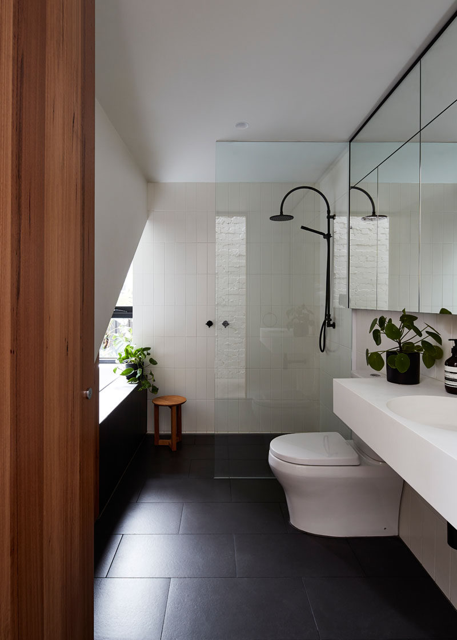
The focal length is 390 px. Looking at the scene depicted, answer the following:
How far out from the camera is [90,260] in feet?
4.33

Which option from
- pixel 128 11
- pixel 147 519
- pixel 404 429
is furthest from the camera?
pixel 147 519

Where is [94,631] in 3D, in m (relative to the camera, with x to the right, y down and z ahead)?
(-0.52, 1.21, 1.51)

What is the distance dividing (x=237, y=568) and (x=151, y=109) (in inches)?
99.5

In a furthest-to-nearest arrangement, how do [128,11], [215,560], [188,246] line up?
[188,246], [215,560], [128,11]

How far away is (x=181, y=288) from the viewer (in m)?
3.75

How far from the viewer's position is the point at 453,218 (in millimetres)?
1581

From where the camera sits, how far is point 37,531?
0.93 meters

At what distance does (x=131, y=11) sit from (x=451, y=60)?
50.4 inches

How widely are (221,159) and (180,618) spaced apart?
2609 millimetres

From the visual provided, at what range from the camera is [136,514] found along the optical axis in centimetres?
235

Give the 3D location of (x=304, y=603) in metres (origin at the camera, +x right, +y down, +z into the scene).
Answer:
(0.32, 1.20, 1.65)

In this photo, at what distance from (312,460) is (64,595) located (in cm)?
134

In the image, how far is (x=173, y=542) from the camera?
6.80 feet

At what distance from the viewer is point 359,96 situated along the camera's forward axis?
215 cm

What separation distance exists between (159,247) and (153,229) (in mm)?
174

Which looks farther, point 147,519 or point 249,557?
point 147,519

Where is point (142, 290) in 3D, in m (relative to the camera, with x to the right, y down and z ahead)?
(-0.83, -0.29, 3.75)

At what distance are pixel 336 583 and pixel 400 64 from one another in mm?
2431

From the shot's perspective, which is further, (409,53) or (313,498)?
(313,498)

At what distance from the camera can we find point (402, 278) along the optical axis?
80.4 inches

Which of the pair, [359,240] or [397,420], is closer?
[397,420]

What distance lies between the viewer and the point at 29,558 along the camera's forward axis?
883 millimetres
